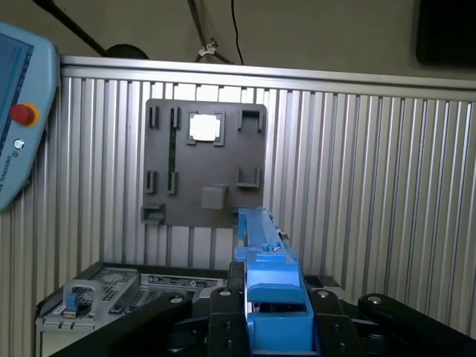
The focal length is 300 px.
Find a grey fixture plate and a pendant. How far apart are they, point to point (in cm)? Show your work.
Grey fixture plate: pixel (204, 170), depth: about 50.5 cm
Pendant: pixel (21, 141), depth: about 46.6 cm
Gap in the image plane: about 29.3 cm
Depth gap = 50.5 - 46.6 = 3.9 cm
Straight-line distance = sqrt(gap in the image plane^2 + depth gap^2) = sqrt(29.3^2 + 3.9^2) = 29.6 cm
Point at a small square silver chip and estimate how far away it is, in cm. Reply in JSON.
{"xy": [204, 128], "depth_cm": 48.9}
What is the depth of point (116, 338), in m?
0.085
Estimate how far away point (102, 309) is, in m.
0.377
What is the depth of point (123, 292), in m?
0.426
